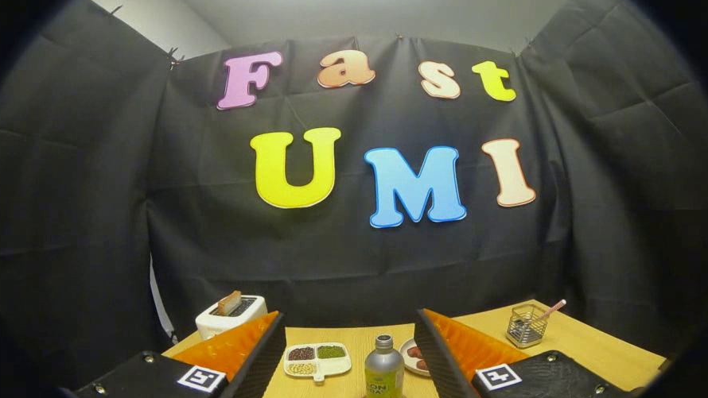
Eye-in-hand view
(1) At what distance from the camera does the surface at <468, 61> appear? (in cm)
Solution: 96.2
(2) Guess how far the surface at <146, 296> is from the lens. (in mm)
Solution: 661
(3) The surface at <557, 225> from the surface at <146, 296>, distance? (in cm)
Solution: 164.4
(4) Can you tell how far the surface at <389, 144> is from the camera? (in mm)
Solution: 866
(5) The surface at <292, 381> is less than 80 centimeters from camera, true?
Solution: Yes
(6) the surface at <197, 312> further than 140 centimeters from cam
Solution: No
